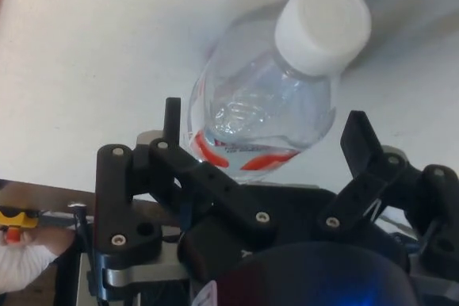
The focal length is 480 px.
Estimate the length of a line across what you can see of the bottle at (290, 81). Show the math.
Real span ≈ 6.4 cm
Edges: (219, 43), (334, 105)
Apparent span = sqrt((334 - 219)^2 + (105 - 43)^2) = 131 px
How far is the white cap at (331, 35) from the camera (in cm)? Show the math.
Real span ≈ 3.1 cm
Edges: (288, 2), (357, 54)
Apparent span = sqrt((357 - 288)^2 + (54 - 2)^2) = 86 px
Distance = focal length * real span / apparent span = 480 * 3.1 / 86 = 17.3 cm
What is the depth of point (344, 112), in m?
0.343
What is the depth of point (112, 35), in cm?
25.4
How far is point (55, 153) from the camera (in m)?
0.507
